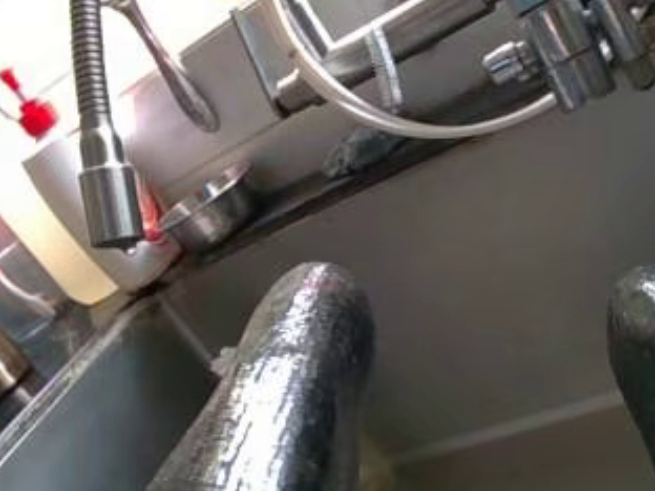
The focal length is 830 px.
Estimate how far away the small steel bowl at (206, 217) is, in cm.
64.1
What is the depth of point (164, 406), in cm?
61.8
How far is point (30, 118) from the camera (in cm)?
62.7
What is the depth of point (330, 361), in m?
0.078
